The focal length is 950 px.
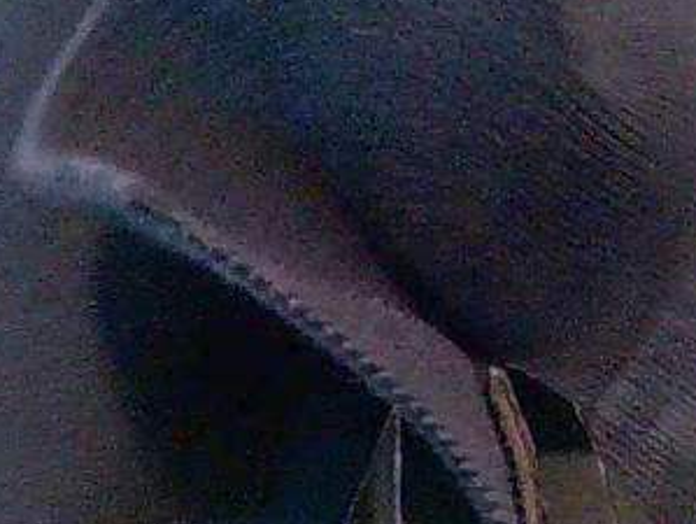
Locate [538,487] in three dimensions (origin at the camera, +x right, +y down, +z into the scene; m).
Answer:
(0.015, 0.017, 0.072)

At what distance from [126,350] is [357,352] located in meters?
0.034

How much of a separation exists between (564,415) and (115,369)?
43mm

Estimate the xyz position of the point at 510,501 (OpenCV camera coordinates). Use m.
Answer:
(0.012, 0.017, 0.067)

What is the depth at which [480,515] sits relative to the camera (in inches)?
2.64

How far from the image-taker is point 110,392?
0.092 meters

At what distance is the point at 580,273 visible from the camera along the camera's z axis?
9.0 cm

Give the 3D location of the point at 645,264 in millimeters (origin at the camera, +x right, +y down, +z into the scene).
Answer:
(29, 0, 90)

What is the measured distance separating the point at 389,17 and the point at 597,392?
0.140ft

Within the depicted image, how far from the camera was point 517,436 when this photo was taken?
0.074 meters

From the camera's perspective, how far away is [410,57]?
8.0 centimetres

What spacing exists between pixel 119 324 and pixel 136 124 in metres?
0.027

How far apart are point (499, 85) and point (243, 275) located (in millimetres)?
29

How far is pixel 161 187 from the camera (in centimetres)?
6.9

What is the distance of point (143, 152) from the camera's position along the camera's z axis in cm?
7.0

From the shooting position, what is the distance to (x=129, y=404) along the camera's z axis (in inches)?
3.65

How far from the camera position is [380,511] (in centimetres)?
7.2

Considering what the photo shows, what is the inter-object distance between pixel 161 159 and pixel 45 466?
3.6 centimetres
